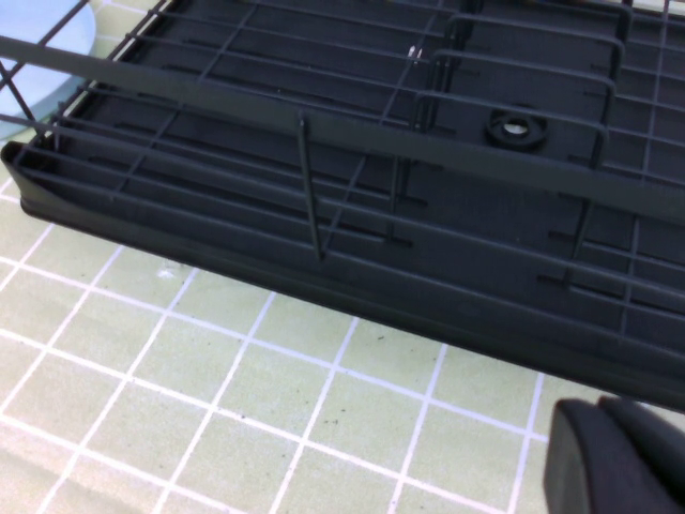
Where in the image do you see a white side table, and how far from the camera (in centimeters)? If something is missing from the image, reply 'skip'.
skip
